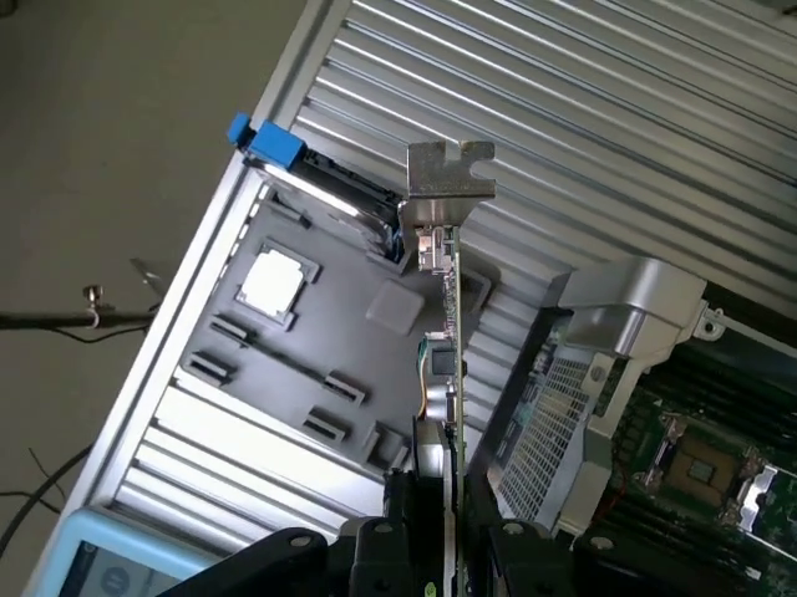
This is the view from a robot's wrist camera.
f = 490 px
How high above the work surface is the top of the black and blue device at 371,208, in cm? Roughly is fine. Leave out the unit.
16
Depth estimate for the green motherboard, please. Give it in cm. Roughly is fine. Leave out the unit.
41
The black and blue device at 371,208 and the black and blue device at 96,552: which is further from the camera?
black and blue device at 96,552
